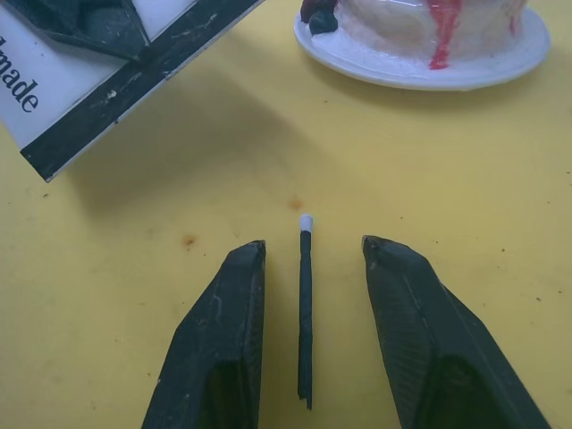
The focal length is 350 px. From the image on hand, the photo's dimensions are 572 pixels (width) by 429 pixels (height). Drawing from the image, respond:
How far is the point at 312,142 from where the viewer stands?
14.2cm

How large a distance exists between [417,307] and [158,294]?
0.071 metres

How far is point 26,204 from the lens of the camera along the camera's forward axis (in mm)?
123

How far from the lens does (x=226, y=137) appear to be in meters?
0.143

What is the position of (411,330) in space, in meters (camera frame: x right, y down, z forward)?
(0.024, 0.023, 0.068)

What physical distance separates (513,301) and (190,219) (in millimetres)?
100

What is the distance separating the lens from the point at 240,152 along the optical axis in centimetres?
13.8

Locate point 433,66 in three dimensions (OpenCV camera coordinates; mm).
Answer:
(63, -63, 149)

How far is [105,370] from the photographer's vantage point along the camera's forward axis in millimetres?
89

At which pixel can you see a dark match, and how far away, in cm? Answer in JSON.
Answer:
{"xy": [306, 304], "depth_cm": 9.8}

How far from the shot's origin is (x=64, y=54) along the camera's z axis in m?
0.105

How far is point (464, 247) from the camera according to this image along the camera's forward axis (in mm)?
109

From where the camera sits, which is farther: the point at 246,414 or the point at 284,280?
the point at 284,280

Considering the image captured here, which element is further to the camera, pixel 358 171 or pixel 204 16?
pixel 358 171

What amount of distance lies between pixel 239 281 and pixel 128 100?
0.223 ft

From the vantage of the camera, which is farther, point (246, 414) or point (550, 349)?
point (550, 349)

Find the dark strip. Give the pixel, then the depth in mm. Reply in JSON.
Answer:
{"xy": [144, 84], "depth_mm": 105}

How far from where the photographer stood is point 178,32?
0.104 meters

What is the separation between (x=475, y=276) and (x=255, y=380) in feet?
0.234
